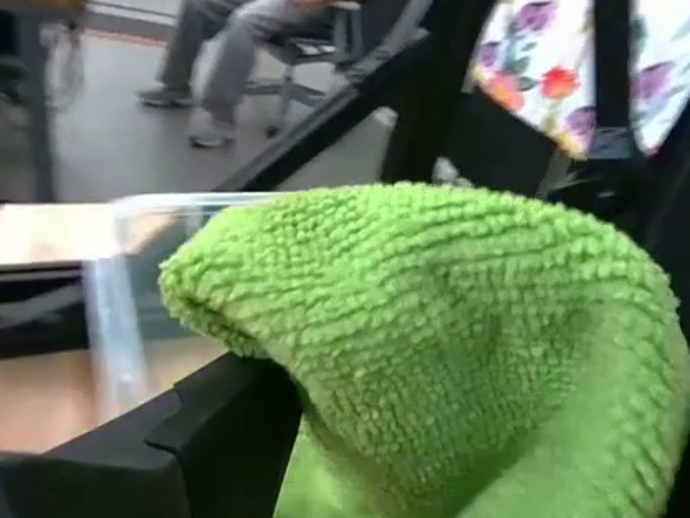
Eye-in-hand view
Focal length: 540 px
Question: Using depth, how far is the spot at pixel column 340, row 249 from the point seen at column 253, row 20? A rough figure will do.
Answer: 2759mm

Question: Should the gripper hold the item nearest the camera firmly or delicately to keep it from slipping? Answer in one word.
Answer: Firmly

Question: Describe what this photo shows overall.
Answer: A bright green, textured cloth fills much of the foreground, next to black gripper parts. Behind it are a blurry clear plastic container and some black frame-like parts. In the background, someone in grey trousers sits on a wheeled chair, and a floral-patterned fabric shows at the upper right.

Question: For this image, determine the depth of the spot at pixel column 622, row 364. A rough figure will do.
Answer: 68mm

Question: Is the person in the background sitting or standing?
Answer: Sitting on a chair

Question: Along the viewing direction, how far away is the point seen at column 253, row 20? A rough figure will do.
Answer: 2563mm

